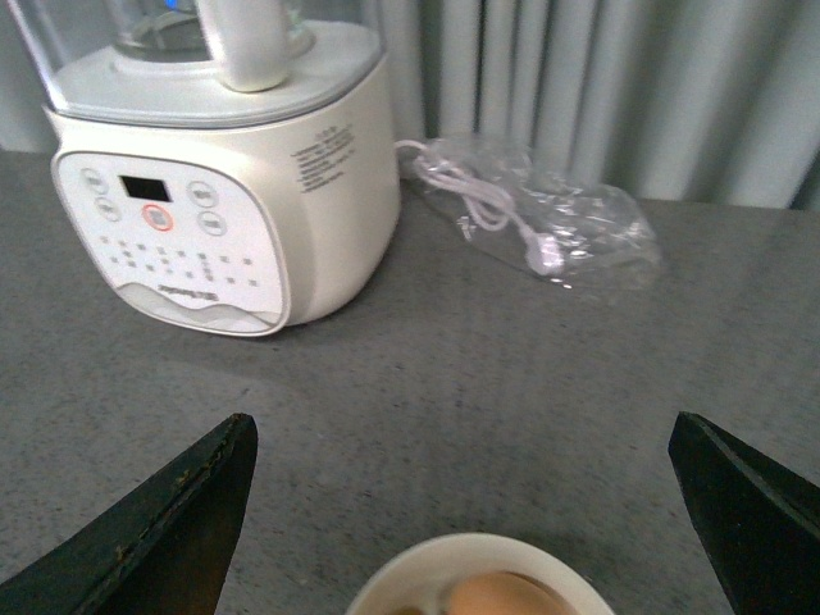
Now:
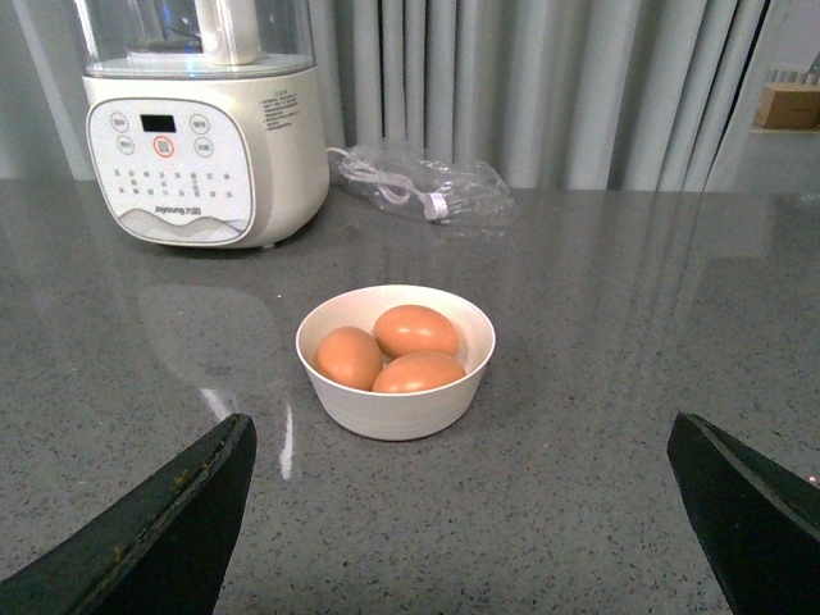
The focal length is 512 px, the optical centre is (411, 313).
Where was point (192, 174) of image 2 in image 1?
[201, 255]
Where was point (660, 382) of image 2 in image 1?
out of view
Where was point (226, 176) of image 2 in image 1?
[246, 261]
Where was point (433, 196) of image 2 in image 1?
[542, 243]
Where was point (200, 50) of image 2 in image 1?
[207, 56]
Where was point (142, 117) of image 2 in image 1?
[123, 178]
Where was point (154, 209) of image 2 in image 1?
[158, 287]
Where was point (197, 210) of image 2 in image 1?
[213, 296]
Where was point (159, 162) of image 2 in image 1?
[155, 235]
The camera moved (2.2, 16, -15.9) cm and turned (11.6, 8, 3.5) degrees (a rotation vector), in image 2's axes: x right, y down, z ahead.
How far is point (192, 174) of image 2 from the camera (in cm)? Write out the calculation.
Same point in image 1: (201, 255)
Lens distortion: small
Corrected for the turn = (201, 255) rotated by (-11.6, -8, -3.5) degrees = (111, 375)
Disparity in y = 375 - 174 = 201 px
Pixels from centre = 375 - 313 = 62 px
Depth = (focal length × move down - pixels from centre × move ahead) / disparity = (512 × 16 - 62 × (-15.9)) / 201 = (8192 - (-985.8)) / 201 = 9177.8 / 201 = 45.7 cm
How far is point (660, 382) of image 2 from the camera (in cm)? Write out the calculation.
Same point in image 1: out of view, so can't triangulate
Estimated depth ≈ 34.4 cm
